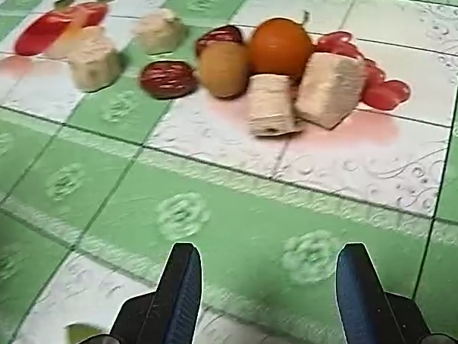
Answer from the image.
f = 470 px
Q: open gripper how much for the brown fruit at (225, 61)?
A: About 2.4cm across.
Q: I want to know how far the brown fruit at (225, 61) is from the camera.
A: 21.6cm, roughly.
